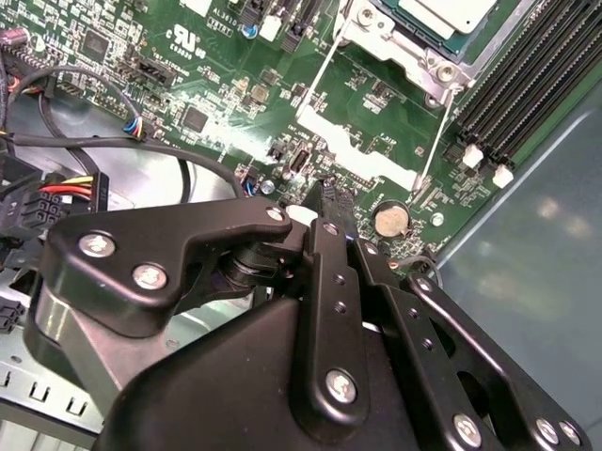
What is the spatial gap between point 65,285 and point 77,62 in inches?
6.63

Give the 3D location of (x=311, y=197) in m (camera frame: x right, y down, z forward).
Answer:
(0.005, -0.011, 0.165)

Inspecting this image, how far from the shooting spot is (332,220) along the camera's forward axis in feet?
0.462

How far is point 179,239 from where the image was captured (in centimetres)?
8.4

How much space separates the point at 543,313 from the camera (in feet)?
0.493

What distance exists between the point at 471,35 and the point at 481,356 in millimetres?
142

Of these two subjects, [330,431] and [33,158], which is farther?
[33,158]

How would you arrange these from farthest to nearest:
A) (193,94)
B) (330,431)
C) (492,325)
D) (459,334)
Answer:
(193,94) → (492,325) → (459,334) → (330,431)

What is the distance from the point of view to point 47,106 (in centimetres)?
19.6

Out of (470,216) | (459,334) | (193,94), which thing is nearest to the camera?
(459,334)

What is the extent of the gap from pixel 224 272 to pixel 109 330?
4.7cm

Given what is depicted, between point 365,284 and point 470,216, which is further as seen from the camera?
point 470,216

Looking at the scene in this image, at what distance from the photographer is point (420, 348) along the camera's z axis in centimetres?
8.5

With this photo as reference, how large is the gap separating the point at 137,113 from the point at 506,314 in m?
0.197

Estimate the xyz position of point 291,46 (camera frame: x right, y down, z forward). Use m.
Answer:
(-0.004, -0.078, 0.163)

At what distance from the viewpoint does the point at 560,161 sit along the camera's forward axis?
0.182m

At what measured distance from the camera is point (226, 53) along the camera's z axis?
182mm

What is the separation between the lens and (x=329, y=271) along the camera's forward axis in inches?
3.90

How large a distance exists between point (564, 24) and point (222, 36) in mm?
158

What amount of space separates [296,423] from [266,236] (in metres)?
0.058

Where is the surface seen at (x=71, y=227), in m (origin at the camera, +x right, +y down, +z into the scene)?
(-0.044, 0.001, 0.071)

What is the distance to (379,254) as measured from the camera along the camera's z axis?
13.7 cm

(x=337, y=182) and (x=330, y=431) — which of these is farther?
(x=337, y=182)
